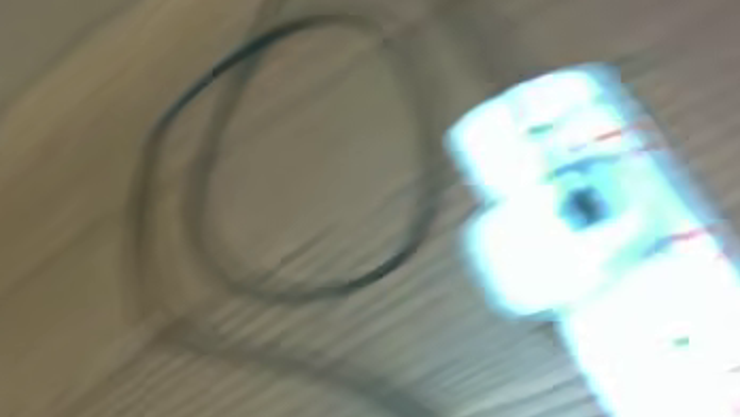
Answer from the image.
Operator: The spot at column 88, row 126 is how far from the camera? [inches] No need to be exact. Don't use digits.
Robot: Nineteen inches.
Operator: If I'm looking through this camera, how far away is the spot at column 39, row 254? [inches] No need to be exact. Don't use digits.
Robot: Nineteen inches.
Operator: Say the depth of the spot at column 132, row 396. [inches] No need to be exact. Don't use digits.
Robot: Sixteen inches.
Operator: Under 30 inches from the camera, the spot at column 402, row 375? Return a boolean.
Robot: True
